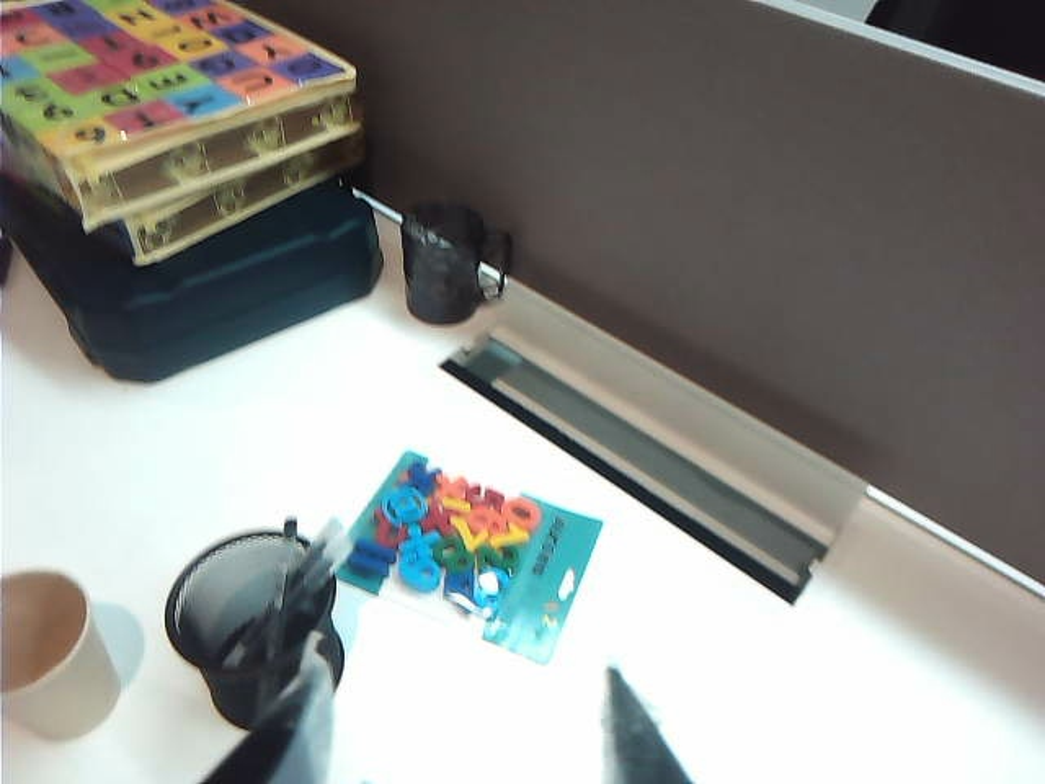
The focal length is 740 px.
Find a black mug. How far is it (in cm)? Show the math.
Location: (451, 252)
Edge pixels: (456, 204), (456, 322)
Size in pixels = 322 - 204 = 118 px
True size ≈ 11.3 cm
Distance = focal length × true size / size in pixels = 740 × 11.3 / 118 = 70.9 cm
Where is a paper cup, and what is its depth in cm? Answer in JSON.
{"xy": [59, 678], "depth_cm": 39.0}
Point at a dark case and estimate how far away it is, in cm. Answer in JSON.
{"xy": [302, 257], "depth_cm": 67.5}
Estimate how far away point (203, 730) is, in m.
0.458
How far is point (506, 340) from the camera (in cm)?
73.6
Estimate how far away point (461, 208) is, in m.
0.714
